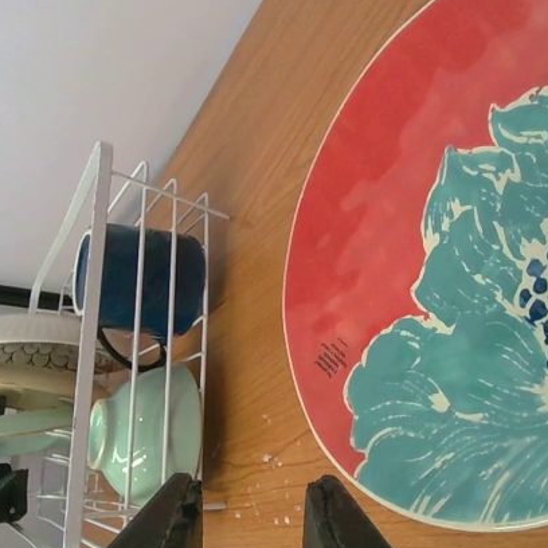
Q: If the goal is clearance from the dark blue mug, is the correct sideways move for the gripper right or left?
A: Right
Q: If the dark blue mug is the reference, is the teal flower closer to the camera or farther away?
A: Closer
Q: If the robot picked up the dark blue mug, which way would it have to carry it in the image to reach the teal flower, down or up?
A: Down
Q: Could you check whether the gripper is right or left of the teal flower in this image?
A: Left
